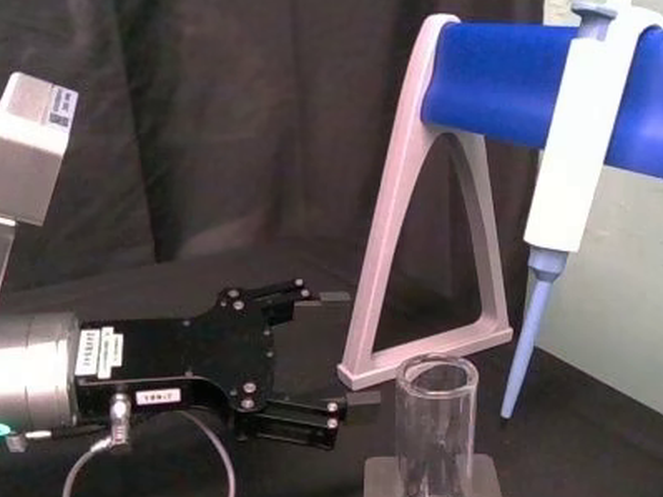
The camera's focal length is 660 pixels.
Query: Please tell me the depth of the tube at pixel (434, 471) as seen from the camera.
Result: 5.4 in
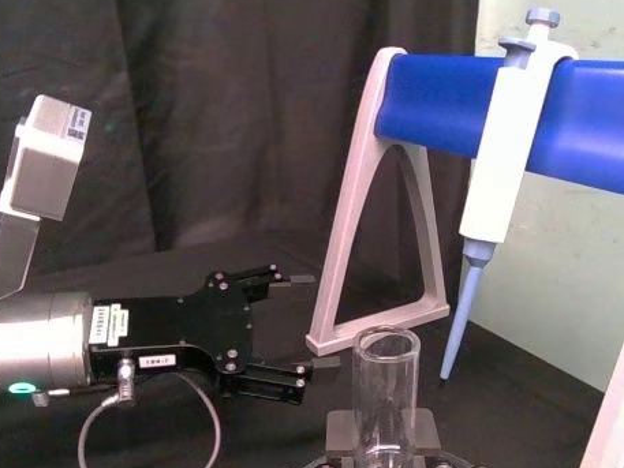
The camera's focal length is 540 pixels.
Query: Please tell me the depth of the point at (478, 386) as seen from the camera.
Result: 18.4 in
